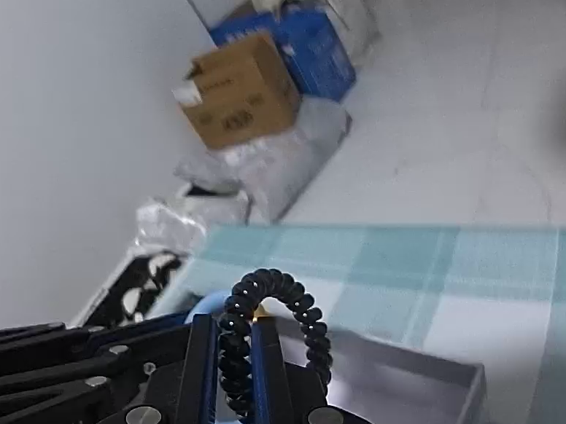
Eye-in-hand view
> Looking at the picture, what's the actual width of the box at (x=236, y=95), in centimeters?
Something like 29.2 cm.
